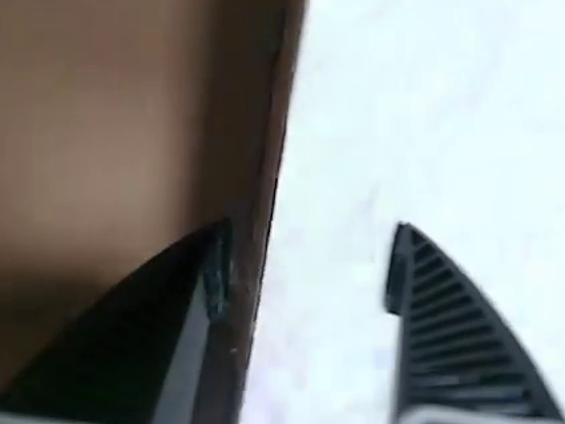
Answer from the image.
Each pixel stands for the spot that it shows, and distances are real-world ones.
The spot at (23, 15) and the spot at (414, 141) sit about 0.113 metres from each other.
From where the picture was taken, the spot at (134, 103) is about 0.168 metres away.
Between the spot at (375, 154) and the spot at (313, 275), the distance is 0.042 metres.
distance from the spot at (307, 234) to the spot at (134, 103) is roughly 0.063 metres
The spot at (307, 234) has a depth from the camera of 0.179 metres.
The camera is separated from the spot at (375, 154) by 0.171 metres.
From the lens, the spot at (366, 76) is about 0.163 metres away.
